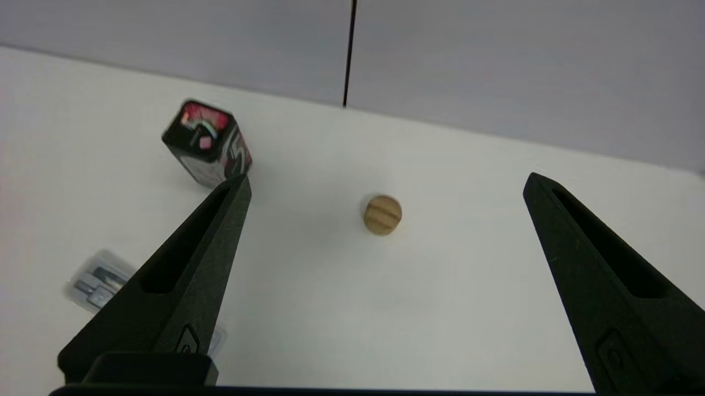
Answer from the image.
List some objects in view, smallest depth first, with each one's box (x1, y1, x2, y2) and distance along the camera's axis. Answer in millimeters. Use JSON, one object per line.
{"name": "black box", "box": [162, 100, 252, 188], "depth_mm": 261}
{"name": "round wooden block", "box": [364, 195, 402, 235], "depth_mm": 315}

